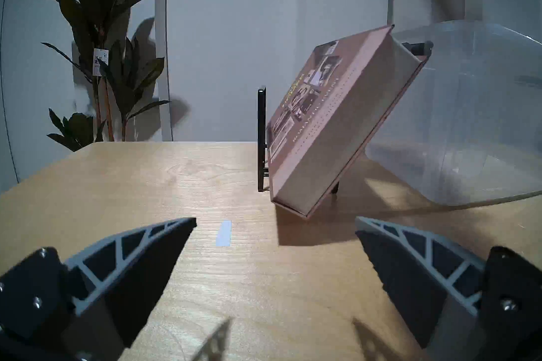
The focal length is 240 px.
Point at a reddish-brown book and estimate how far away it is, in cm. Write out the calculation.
Position in the image: (326, 121)
Edge pixels: (270, 193), (391, 27)
Apparent span = √((391 − 270)² + (193 − 27)²) = 205 px
Physical span ≈ 17.0 cm
Depth = focal length × physical span ÷ apparent span = 240 × 17.0 ÷ 205 = 19.9 cm
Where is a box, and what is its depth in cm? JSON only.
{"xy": [481, 115], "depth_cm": 24.8}
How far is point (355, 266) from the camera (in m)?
0.20
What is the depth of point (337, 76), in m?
0.22
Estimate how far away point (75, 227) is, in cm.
23.3
